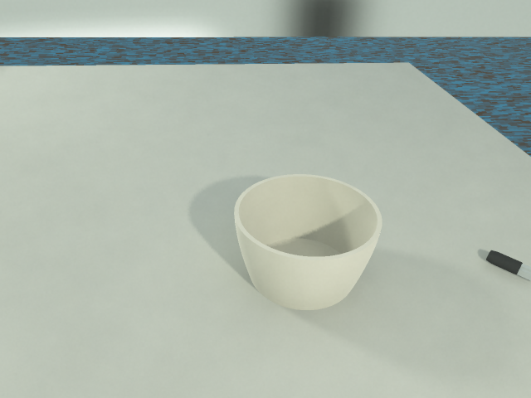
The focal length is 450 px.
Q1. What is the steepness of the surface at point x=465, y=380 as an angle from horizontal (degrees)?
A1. 0

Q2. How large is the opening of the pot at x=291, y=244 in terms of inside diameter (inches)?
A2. 4.8

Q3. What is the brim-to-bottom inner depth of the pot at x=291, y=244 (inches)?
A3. 2.7

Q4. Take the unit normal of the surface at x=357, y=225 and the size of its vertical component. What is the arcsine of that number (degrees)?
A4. 11

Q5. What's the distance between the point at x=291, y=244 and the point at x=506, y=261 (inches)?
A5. 8.3

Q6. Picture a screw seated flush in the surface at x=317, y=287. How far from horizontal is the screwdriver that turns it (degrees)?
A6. 12

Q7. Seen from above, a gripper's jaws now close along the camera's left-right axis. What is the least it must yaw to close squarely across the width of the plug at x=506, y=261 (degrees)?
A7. 50

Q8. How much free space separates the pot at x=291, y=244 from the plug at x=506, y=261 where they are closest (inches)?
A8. 5.1

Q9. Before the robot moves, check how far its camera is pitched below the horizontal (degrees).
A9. 34

